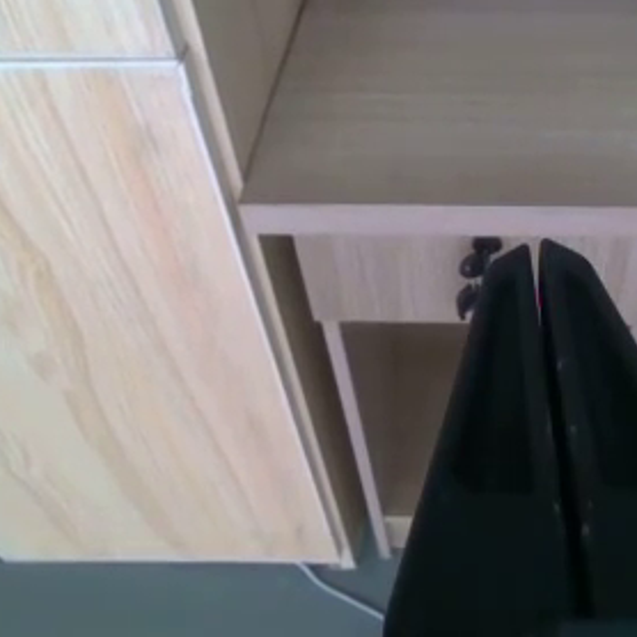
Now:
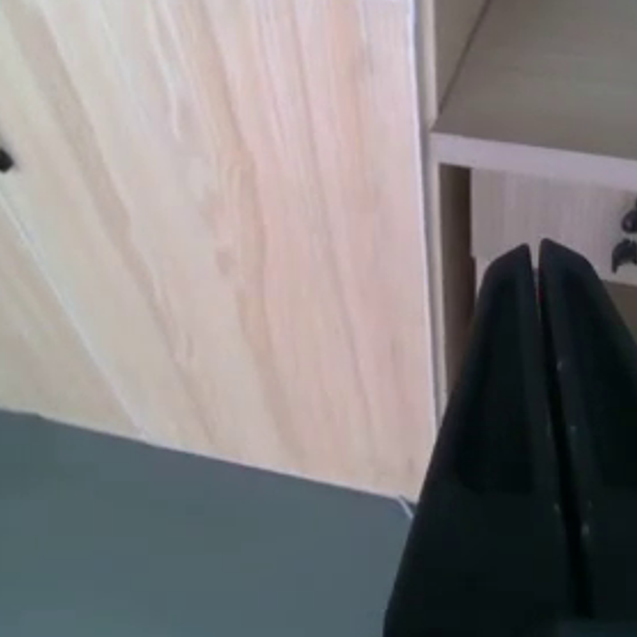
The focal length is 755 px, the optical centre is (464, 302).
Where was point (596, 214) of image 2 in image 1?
[434, 263]
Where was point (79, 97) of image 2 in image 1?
out of view
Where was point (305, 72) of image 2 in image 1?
[80, 158]
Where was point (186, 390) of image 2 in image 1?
[35, 500]
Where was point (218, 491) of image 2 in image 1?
[97, 594]
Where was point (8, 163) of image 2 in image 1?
out of view
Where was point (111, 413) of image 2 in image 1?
out of view
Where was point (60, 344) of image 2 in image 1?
out of view
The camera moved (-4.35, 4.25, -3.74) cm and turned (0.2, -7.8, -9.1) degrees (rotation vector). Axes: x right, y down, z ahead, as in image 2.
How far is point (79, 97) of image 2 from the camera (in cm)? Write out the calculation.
Match in image 1: out of view, so can't triangulate
Depth by eye ≈ 58.3 cm
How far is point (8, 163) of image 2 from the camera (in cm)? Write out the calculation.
Match in image 1: out of view, so can't triangulate
Depth by eye ≈ 64.7 cm
